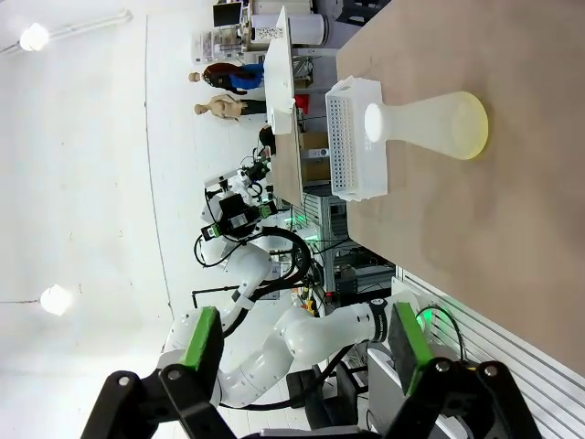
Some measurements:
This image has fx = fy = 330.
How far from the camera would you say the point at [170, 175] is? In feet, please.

about 14.6 ft

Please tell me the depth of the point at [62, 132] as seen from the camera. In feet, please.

about 12.8 ft

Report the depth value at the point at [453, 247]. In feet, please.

about 1.7 ft

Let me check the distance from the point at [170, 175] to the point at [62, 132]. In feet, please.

about 6.1 ft

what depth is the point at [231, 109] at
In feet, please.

about 14.6 ft

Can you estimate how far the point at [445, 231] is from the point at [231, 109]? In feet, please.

about 14.5 ft

